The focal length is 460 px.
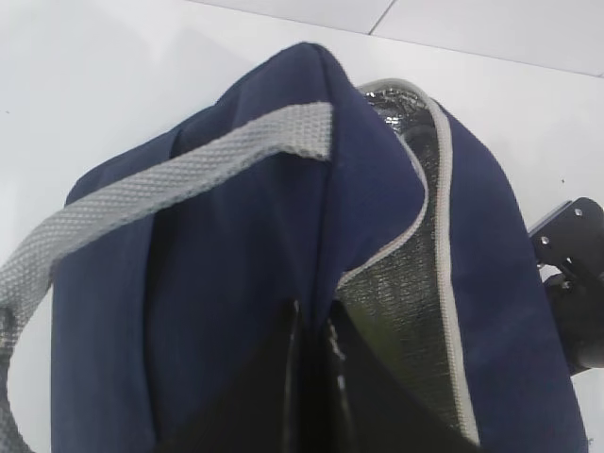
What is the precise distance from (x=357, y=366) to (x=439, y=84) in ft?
1.720

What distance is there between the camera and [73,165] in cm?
34.8

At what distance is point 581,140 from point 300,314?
2.139ft

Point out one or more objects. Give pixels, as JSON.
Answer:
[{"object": "lunch bag", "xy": [246, 312]}]

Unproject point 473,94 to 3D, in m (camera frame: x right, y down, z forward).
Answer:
(0.209, -0.142, 0.571)

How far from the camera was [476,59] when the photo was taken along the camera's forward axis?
0.599 metres

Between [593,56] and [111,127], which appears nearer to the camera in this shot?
[111,127]

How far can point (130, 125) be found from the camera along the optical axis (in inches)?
14.93

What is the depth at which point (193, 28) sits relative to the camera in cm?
44.2

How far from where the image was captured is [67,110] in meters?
0.362

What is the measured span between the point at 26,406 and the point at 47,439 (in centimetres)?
2.3

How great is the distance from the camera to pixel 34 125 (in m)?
0.347

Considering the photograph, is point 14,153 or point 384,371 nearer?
point 384,371

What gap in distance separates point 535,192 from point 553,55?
208 millimetres

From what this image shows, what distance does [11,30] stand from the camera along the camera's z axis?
0.368 m

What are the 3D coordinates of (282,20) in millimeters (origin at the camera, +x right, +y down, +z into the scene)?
(-20, -201, 492)

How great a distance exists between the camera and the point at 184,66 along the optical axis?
0.422 m

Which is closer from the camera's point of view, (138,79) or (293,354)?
(293,354)
